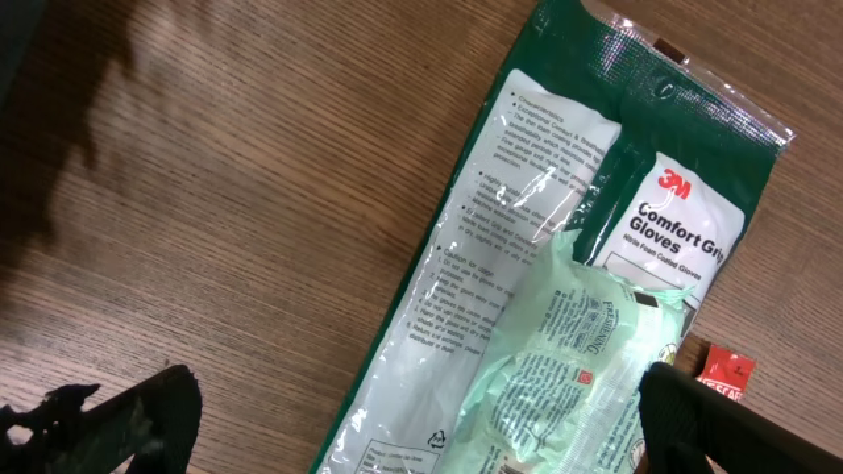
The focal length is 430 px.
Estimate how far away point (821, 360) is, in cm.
21.5
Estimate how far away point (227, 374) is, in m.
0.18
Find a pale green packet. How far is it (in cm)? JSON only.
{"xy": [586, 328], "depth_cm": 15.1}
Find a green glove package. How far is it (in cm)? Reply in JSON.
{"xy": [622, 150], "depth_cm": 18.0}
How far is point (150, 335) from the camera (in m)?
0.17
